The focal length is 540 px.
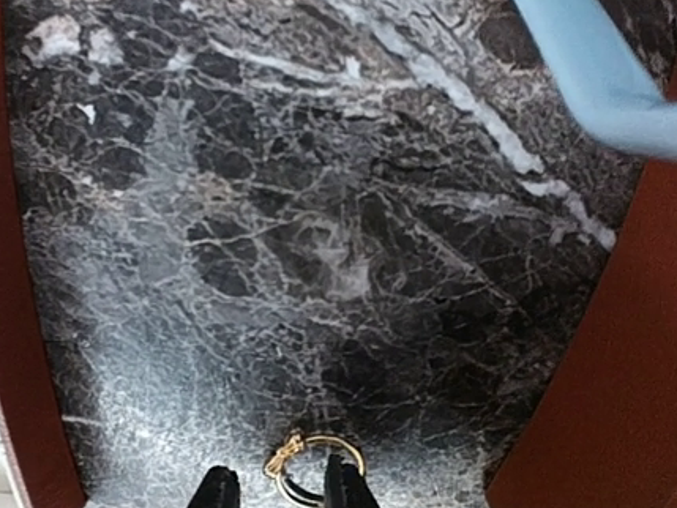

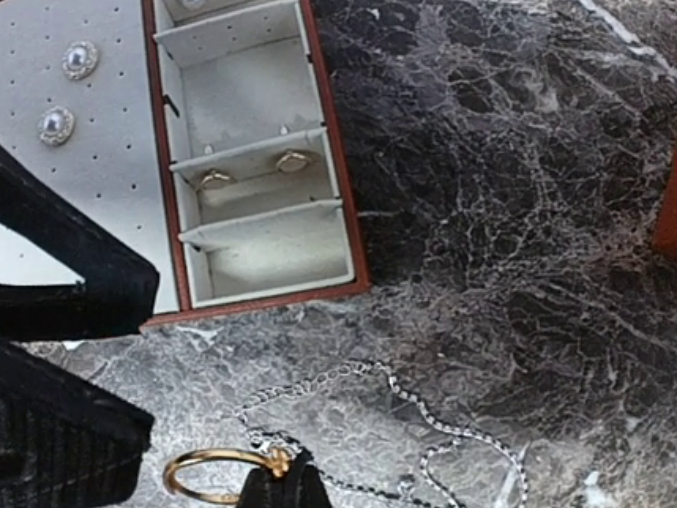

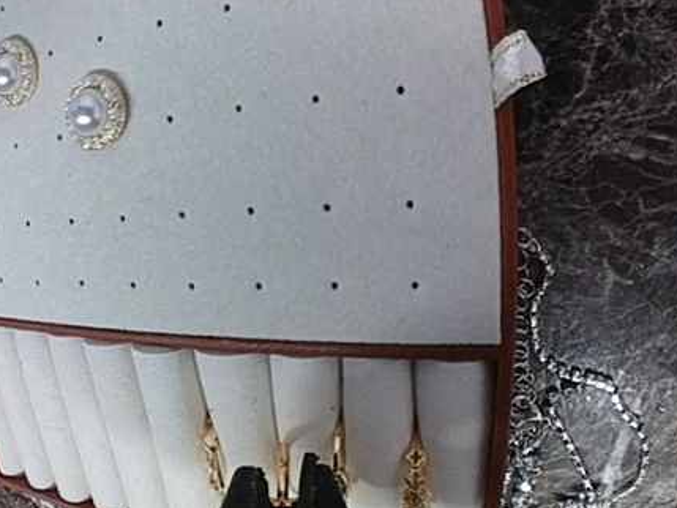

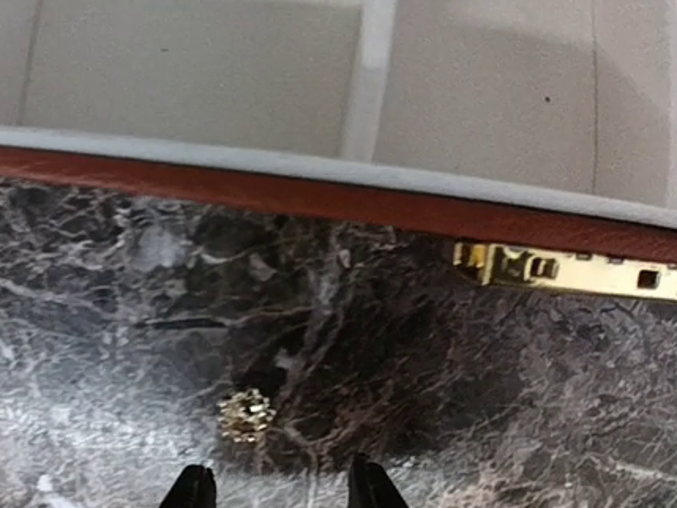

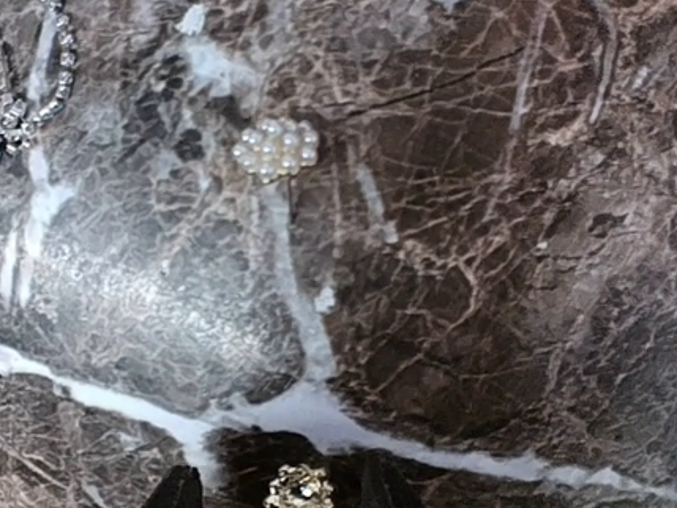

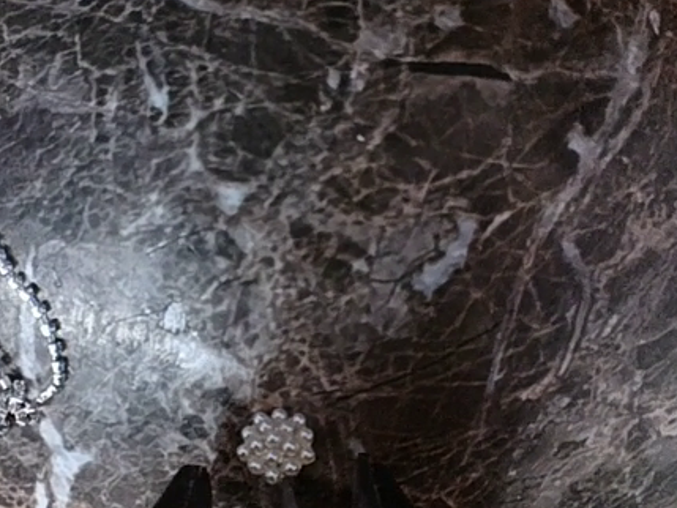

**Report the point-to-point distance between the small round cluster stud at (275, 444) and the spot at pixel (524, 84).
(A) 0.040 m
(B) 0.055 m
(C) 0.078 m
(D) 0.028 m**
C

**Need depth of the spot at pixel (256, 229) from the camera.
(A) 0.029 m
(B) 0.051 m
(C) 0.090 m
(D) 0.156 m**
C

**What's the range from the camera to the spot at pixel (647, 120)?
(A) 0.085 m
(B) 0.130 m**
A

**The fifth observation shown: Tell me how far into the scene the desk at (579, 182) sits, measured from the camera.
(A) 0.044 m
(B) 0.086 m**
B

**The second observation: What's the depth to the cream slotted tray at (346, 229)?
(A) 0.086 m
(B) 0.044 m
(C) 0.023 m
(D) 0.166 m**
D

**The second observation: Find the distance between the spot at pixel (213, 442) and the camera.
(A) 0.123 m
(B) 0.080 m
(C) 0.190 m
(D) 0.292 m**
C

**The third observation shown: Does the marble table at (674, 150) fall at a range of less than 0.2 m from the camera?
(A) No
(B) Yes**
B

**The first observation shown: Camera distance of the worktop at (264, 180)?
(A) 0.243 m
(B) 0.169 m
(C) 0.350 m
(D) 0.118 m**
D

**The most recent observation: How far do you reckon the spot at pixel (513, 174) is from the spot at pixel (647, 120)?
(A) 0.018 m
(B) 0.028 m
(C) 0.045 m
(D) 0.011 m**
B

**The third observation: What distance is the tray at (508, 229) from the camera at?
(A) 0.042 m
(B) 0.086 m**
B

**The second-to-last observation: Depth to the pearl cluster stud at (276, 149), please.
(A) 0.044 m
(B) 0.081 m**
B

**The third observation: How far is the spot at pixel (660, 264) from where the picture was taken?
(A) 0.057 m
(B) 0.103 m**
B

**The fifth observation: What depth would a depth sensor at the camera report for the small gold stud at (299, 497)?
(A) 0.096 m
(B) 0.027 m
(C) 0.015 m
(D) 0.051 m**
A

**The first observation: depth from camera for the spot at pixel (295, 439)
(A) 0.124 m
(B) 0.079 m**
A

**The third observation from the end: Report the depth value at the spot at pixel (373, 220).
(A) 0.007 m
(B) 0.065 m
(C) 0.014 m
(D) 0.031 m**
B

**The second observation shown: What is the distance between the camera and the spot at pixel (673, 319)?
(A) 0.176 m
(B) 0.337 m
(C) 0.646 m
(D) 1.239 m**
A

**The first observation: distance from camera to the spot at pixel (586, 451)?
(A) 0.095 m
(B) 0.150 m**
A

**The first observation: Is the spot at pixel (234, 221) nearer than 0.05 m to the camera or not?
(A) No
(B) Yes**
A

